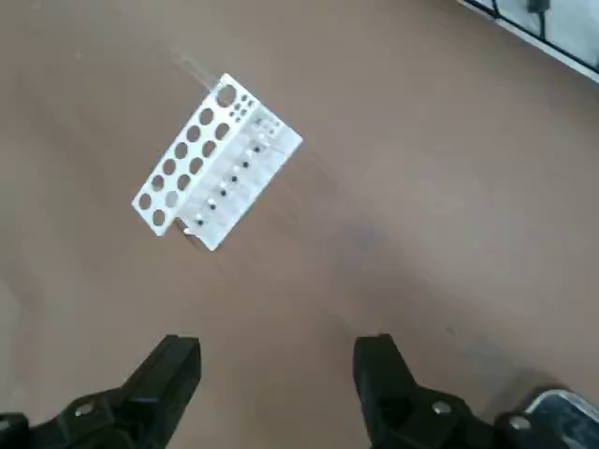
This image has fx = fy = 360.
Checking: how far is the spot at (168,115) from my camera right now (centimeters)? Around 60.4 centimeters.
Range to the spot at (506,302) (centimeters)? Around 42.1 centimeters.
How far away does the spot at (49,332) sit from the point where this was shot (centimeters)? Around 67.7 centimeters.
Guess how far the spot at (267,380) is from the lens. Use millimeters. Around 519 millimeters.
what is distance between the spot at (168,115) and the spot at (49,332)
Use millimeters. Around 468 millimeters.
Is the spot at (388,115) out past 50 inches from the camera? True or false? False.
